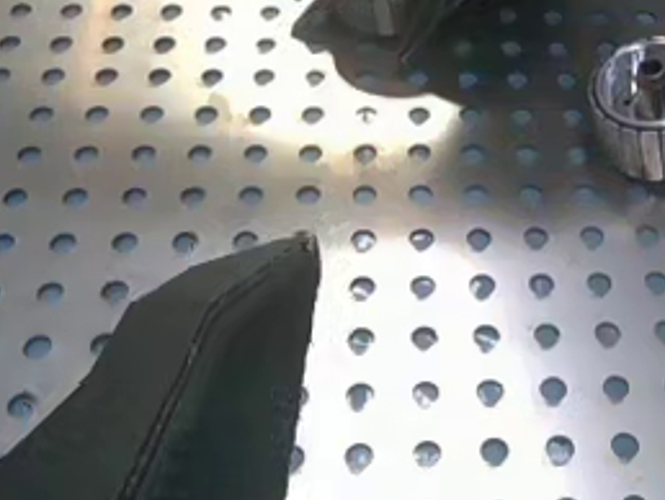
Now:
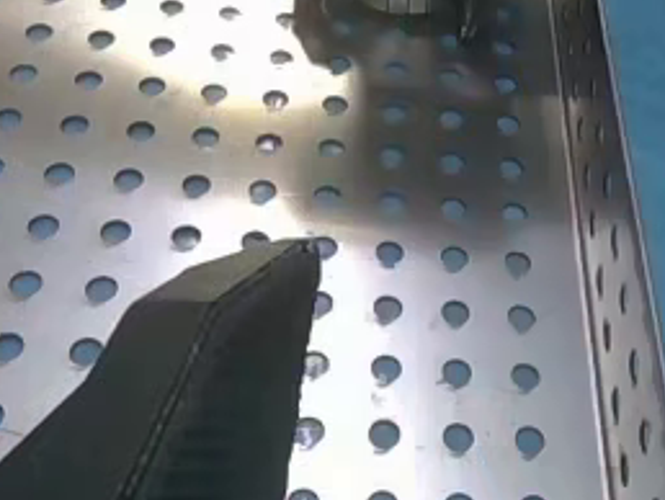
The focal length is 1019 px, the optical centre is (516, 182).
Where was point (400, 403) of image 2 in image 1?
out of view
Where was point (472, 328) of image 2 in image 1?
out of view
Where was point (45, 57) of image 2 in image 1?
hidden
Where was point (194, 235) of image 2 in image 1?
[503, 441]
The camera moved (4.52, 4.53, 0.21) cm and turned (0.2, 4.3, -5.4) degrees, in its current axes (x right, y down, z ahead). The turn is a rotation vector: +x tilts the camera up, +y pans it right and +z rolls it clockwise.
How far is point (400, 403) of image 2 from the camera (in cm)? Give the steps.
In image 1: out of view, so can't triangulate
Estimated depth ≈ 20.3 cm
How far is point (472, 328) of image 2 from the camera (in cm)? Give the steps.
In image 1: out of view, so can't triangulate
Estimated depth ≈ 21.7 cm
